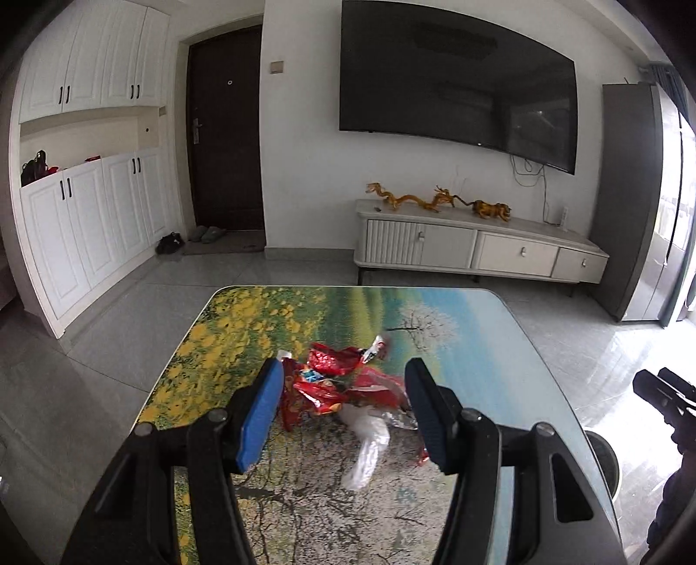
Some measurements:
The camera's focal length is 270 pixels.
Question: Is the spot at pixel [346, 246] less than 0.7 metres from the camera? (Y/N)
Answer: N

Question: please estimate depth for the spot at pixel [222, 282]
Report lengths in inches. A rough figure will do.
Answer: 59 inches

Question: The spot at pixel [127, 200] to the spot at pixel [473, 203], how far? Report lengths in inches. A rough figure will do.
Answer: 96 inches

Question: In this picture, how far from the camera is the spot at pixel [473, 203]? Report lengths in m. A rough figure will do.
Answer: 1.37 metres

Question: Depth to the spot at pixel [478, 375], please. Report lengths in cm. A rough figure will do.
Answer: 33 centimetres

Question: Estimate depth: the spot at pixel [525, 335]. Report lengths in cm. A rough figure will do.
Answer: 39 centimetres

